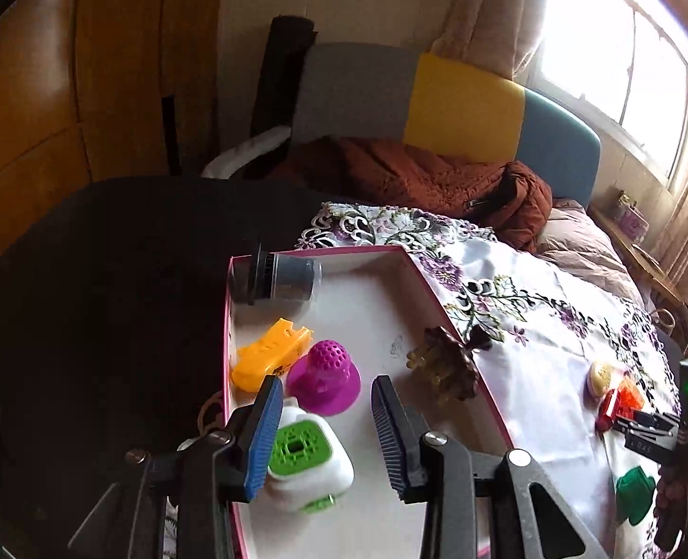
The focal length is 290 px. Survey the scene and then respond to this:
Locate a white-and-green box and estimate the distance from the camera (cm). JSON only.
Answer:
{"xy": [307, 457], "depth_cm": 13.1}

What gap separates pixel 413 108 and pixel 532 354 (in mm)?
821

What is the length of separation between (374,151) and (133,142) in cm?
80.5

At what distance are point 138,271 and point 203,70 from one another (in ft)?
3.871

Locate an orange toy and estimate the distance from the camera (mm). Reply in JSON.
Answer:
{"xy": [270, 354], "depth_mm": 202}

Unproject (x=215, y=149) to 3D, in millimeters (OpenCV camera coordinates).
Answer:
(-618, -657, 1234)

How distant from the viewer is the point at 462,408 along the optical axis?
21.0cm

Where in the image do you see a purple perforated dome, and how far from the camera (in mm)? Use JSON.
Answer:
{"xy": [324, 380], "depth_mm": 189}

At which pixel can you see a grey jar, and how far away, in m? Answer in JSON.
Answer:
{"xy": [281, 280], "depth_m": 0.249}

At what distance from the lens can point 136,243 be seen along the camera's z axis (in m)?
0.328

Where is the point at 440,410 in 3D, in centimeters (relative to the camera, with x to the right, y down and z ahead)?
(7.9, 10.4, 20.8)

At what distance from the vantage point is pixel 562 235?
0.596 m

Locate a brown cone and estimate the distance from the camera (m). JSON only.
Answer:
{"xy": [446, 368], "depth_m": 0.185}

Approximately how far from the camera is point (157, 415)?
6.81 inches

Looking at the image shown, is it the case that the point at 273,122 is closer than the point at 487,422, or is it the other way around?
the point at 487,422

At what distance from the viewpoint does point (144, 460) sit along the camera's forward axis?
2.13 inches

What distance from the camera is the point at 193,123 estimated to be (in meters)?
1.004

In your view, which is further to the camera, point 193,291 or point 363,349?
point 193,291

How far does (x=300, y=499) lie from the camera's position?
0.377ft

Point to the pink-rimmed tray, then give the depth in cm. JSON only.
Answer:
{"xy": [227, 335], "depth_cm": 21.1}

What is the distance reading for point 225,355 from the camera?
19.4 cm

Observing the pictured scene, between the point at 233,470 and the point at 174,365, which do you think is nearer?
the point at 233,470

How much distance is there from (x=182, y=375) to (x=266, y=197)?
0.323m
